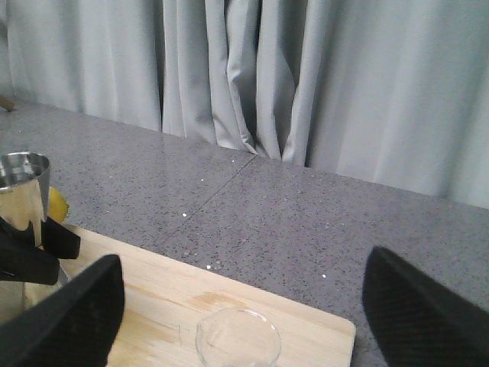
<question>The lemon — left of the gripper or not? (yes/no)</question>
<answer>Yes</answer>
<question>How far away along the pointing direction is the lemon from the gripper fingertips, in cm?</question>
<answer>23.8</answer>
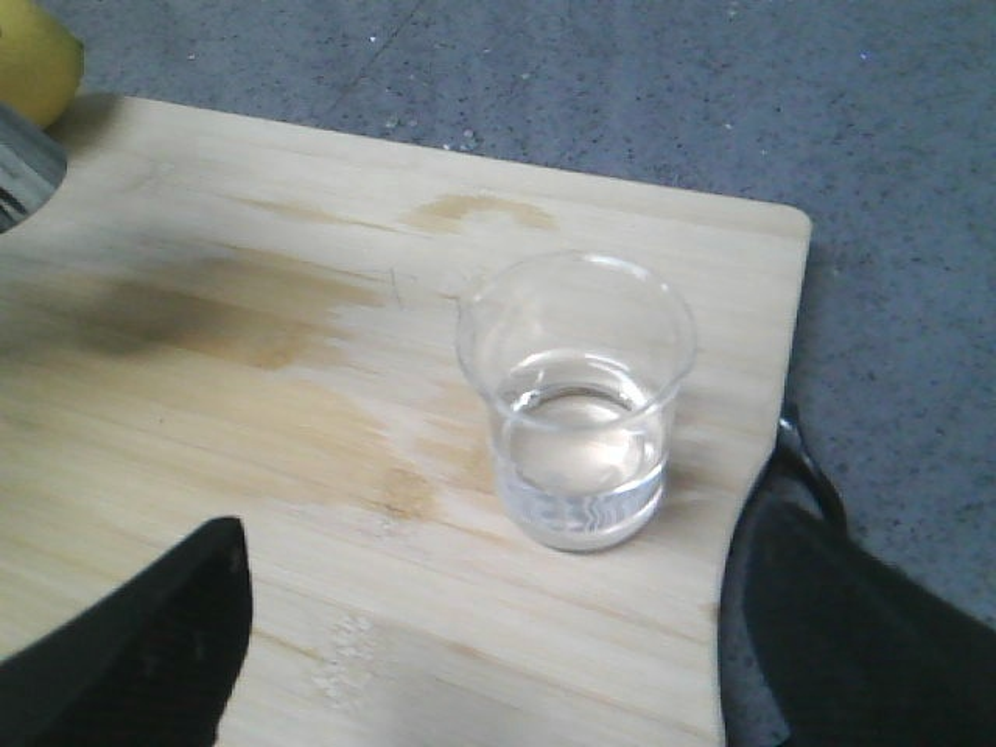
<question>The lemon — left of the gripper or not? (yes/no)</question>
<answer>Yes</answer>
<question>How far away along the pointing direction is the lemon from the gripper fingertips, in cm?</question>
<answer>22.4</answer>
